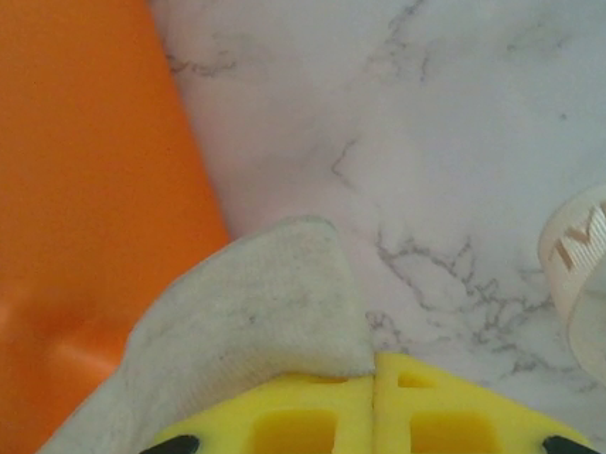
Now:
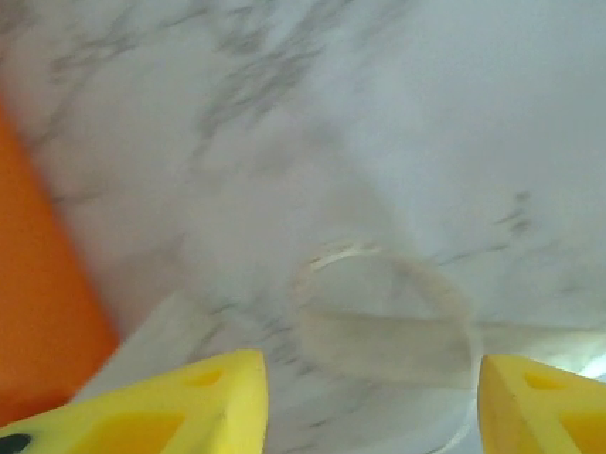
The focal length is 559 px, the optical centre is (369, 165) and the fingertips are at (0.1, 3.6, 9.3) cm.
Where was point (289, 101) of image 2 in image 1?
out of view
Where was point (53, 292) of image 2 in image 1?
[169, 189]
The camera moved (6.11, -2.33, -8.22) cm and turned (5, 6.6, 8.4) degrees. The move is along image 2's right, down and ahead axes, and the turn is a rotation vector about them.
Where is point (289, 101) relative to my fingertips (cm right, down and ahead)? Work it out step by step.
Match in image 1: out of view, so can't triangulate
Depth ≈ 22.5 cm
Right of the camera = (x - centre x) * depth / focal length = (289 - 369) * 22.5 / 559 = -3.2 cm
Down from the camera = (y - centre y) * depth / focal length = (101 - 165) * 22.5 / 559 = -2.6 cm
Offset = (right, down, depth) - fingertips = (-3.2, -2.6, 22.5) - (0.1, 3.6, 9.3) = (-3.3, -6.2, 13.2) cm
Is that point where the fingertips would close? no
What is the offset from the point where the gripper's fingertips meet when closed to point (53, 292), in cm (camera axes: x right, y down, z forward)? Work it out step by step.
Match in image 1: (169, 189)
Lens distortion: too large to triangulate
Depth ≈ 24.1 cm
Right of the camera ≈ -13.8 cm
Down from the camera ≈ 5.5 cm
Offset = (right, down, depth) - fingertips = (-13.8, 5.5, 24.1) - (0.1, 3.6, 9.3) = (-13.9, 1.9, 14.8) cm
Is that point where the fingertips would close? no
